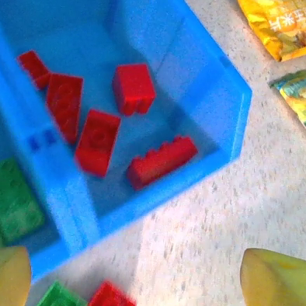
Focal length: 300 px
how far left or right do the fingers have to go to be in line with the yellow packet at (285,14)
My estimate is 8 inches right.
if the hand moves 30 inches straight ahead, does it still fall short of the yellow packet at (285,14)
No
